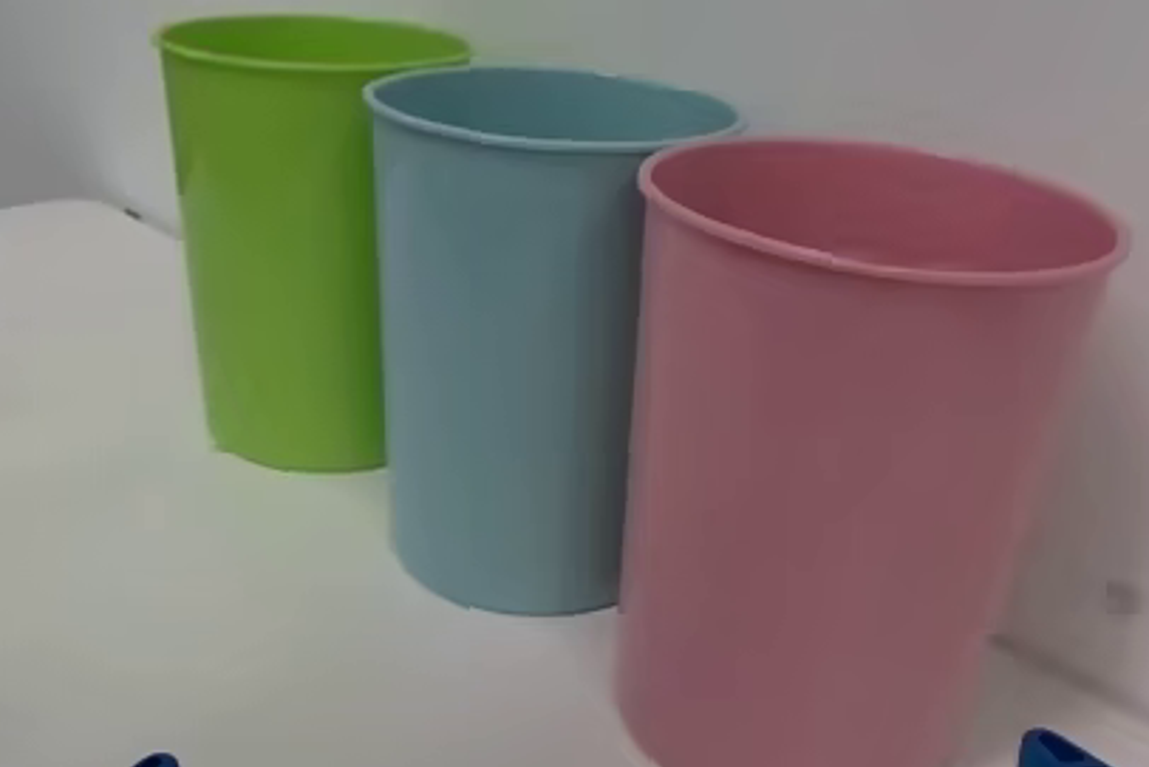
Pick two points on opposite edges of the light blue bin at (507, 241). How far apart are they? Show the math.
True size ≈ 26.6 cm
Edges: (470, 605), (559, 72)
Size in the image = √((559 − 470)² + (605 − 72)²) = 540 px
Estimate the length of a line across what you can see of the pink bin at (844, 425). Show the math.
True size ≈ 13.9 cm
Edges: (633, 473), (1034, 492)
Size in the image = √((1034 − 633)² + (492 − 473)²) = 401 px
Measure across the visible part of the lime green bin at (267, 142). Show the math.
True size ≈ 26.5 cm
Edges: (294, 467), (313, 17)
Size in the image = √((313 − 294)² + (467 − 17)²) = 450 px
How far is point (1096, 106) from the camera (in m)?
0.430
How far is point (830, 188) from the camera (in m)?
0.455
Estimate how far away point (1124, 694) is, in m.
0.500
